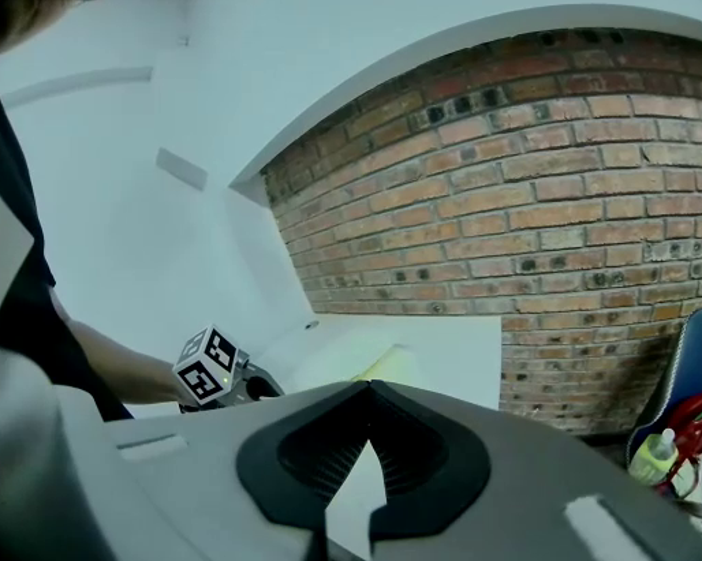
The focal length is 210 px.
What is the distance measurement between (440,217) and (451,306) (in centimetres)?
27.1

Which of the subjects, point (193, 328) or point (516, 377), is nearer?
point (516, 377)

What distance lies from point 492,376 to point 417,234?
0.41 meters

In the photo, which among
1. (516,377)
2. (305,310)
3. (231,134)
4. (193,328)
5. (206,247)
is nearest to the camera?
(516,377)

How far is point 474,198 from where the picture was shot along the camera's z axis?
0.42m

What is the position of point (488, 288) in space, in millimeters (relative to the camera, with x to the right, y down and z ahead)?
(375, 23, 491)

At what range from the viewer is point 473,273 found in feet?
1.65

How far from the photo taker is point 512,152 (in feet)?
1.08

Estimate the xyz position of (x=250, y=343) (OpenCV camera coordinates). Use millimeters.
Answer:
(-443, 272, 849)

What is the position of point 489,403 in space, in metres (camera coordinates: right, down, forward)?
(0.252, 0.232, 0.298)

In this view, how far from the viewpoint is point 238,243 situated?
2.554 ft

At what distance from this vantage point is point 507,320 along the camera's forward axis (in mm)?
489

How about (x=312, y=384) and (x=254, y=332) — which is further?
(x=254, y=332)

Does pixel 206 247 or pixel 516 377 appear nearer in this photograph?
pixel 516 377

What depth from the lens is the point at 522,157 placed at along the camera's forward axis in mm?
322

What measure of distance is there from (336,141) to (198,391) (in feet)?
2.24

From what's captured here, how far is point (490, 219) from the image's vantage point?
1.382 ft

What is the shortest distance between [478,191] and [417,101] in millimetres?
274

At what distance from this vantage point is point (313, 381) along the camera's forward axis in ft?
1.80

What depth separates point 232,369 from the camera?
0.27m

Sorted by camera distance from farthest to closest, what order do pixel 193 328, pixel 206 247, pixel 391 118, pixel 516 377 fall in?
1. pixel 206 247
2. pixel 193 328
3. pixel 516 377
4. pixel 391 118

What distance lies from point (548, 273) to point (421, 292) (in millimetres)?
365

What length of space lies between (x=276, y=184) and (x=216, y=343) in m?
0.72
